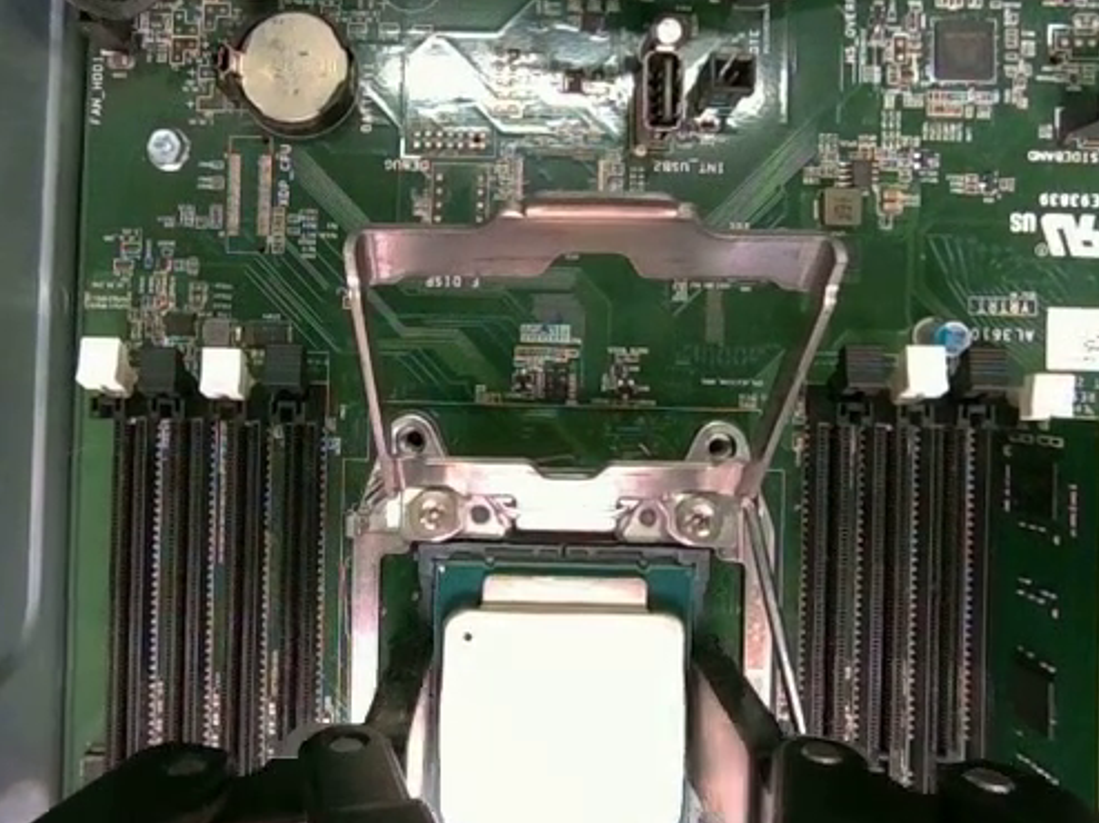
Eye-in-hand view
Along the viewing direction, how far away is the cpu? 149 mm
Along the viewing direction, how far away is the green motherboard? 164 mm
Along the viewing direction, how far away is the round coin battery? 158 mm
